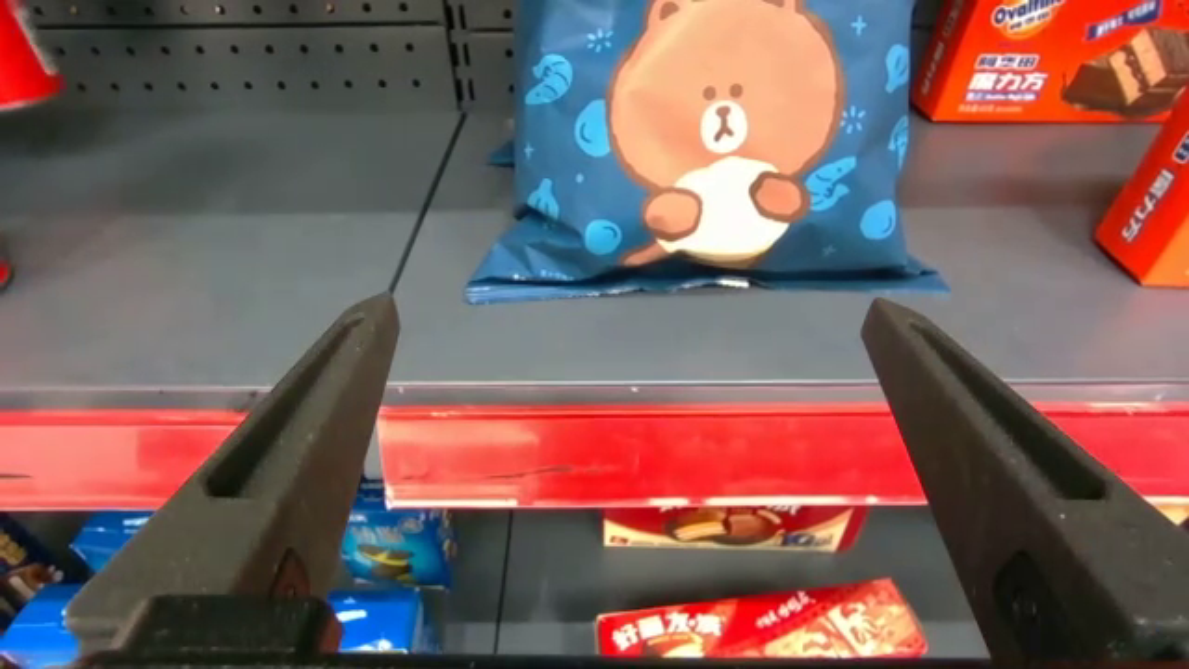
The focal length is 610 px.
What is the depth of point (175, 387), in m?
0.233
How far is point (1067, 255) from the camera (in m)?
0.294
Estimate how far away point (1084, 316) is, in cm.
25.7
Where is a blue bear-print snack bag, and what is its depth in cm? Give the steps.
Location: (712, 112)
Edge pixels: (515, 151), (906, 139)
Size in the image = √((906 - 515)² + (151 - 139)²) = 391 px
Real size ≈ 16.7 cm
Distance = focal length × real size / size in the image = 610 × 16.7 / 391 = 26.1 cm
